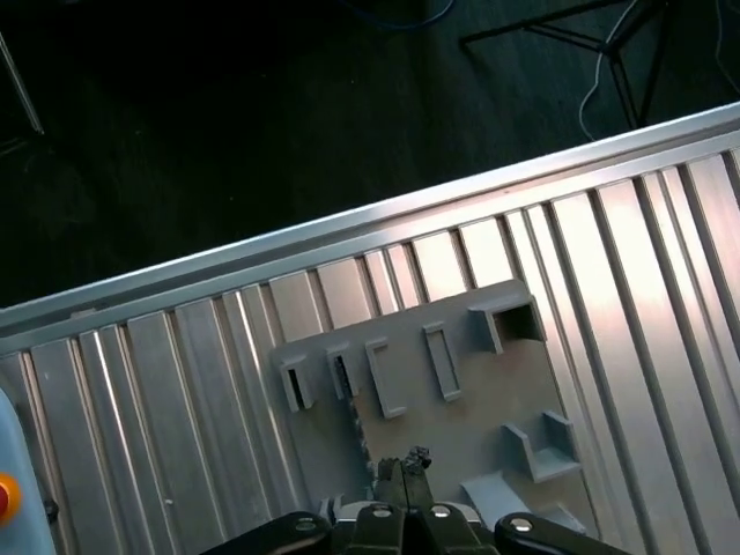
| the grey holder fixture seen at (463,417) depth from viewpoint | 0.358 m. |
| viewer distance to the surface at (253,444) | 0.362 m. |
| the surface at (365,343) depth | 0.352 m. |
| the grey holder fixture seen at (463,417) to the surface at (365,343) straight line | 0.096 m. |
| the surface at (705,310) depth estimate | 0.370 m. |
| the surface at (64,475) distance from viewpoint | 0.358 m. |
